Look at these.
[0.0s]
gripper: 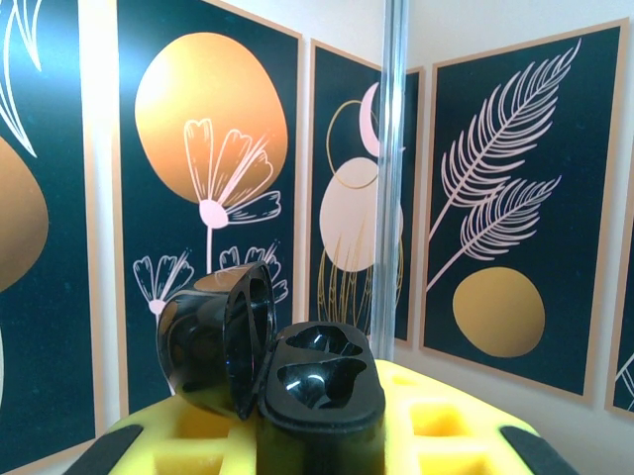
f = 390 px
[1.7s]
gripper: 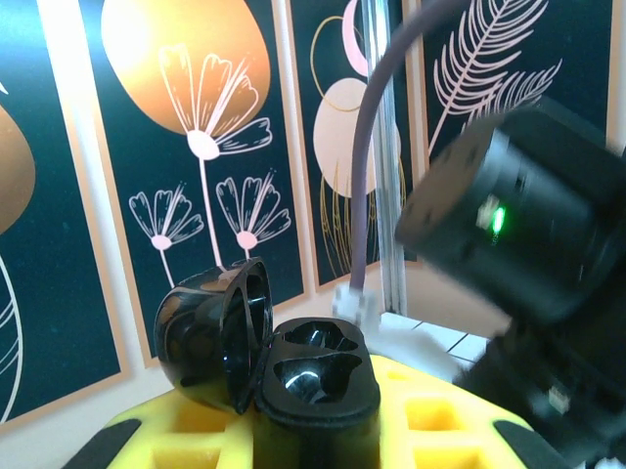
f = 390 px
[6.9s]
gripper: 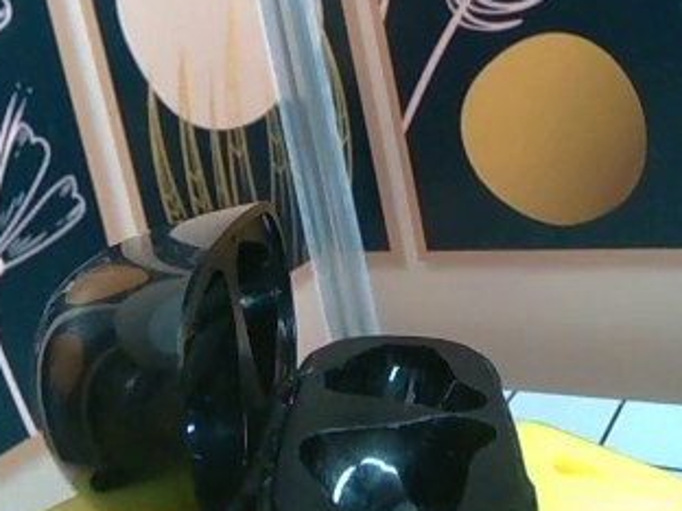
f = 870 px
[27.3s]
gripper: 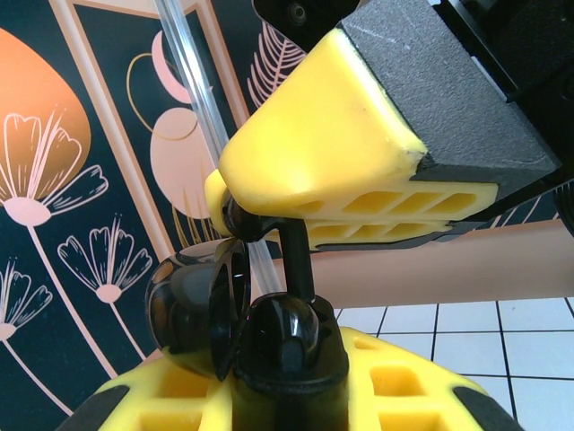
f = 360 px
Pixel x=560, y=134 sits 88 millimetres from the camera.
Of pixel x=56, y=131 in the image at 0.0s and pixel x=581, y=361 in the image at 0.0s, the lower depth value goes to pixel x=56, y=131 in the image at 0.0s.
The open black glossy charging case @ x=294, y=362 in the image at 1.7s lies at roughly 70 millimetres from the camera.
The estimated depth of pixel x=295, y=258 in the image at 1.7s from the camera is 742 millimetres.
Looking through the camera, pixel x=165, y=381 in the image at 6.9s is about 70 millimetres away.
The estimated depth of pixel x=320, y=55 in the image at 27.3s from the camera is 71 millimetres.
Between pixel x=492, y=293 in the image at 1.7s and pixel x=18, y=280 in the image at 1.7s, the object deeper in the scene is pixel x=18, y=280 in the image at 1.7s.
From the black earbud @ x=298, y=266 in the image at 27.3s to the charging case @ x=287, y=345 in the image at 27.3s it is 23 millimetres.
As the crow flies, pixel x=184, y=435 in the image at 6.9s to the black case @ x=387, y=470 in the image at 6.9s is 22 millimetres.
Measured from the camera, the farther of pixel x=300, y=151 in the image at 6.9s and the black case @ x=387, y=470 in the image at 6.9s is pixel x=300, y=151 in the image at 6.9s.
